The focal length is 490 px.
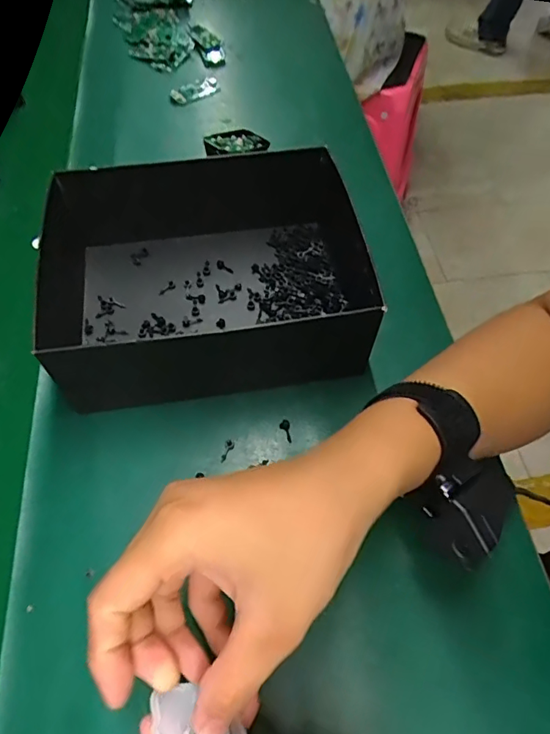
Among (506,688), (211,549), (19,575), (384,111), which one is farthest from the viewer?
(384,111)

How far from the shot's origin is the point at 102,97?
60.7 centimetres

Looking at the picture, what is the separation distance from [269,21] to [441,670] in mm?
806

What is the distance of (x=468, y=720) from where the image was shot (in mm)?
279

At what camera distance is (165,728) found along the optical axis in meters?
0.21

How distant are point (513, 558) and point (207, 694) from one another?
21.5 centimetres

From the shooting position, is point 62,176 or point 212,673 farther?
point 62,176

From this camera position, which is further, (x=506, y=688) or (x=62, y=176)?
(x=62, y=176)

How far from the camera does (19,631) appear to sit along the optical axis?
0.30 metres

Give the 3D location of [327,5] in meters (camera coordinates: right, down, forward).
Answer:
(0.118, -0.808, 1.091)

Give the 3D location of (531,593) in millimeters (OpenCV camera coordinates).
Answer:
(162, 143, 309)

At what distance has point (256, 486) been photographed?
0.22 metres

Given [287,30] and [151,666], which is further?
[287,30]

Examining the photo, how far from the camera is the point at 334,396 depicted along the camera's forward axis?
1.288ft

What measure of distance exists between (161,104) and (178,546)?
588 millimetres

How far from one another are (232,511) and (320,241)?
12.70 inches

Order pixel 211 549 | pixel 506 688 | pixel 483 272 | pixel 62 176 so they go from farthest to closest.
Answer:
pixel 483 272
pixel 62 176
pixel 506 688
pixel 211 549

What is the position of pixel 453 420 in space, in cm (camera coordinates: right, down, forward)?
(9.8, 3.0, 26.9)

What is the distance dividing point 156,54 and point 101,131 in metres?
0.20

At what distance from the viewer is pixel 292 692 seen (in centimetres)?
28.3

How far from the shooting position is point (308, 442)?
1.195ft

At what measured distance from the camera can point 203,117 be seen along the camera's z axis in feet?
1.97

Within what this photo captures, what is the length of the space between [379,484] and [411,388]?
72 millimetres
